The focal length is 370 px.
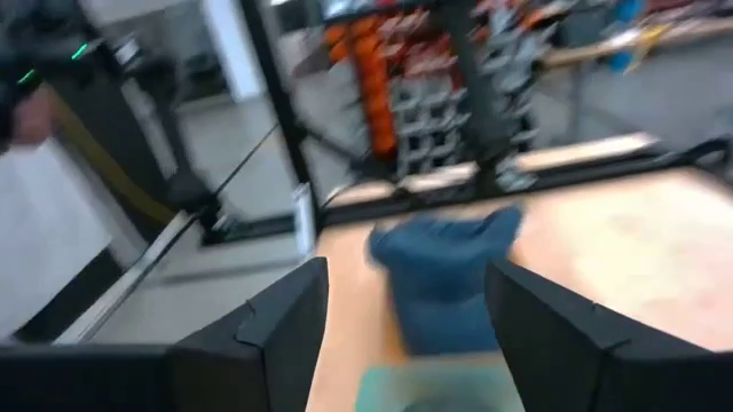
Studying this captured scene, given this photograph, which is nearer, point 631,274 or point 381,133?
point 631,274

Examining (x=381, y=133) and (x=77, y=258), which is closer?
(x=77, y=258)

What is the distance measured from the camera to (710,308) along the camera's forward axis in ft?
1.425

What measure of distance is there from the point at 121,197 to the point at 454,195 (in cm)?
252.3

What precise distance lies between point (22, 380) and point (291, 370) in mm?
44

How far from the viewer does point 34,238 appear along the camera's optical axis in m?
1.847

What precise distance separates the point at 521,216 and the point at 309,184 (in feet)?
1.406

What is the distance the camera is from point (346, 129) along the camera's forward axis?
3019 millimetres

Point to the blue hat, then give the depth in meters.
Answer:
(441,275), 0.415 meters

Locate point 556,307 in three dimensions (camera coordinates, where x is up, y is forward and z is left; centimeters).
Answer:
(-1.9, 7.2, -3.7)

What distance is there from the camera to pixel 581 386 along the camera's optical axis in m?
0.064

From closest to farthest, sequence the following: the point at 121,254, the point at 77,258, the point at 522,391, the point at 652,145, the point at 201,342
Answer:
the point at 201,342 → the point at 522,391 → the point at 652,145 → the point at 77,258 → the point at 121,254

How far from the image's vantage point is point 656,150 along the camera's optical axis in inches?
29.34

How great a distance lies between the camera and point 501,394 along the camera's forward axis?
358mm

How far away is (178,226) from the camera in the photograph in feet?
9.185

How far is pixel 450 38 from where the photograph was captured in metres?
0.681

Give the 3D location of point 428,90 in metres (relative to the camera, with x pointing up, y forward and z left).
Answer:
(0.725, 2.284, -0.375)

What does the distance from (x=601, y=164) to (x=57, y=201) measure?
2.532 metres
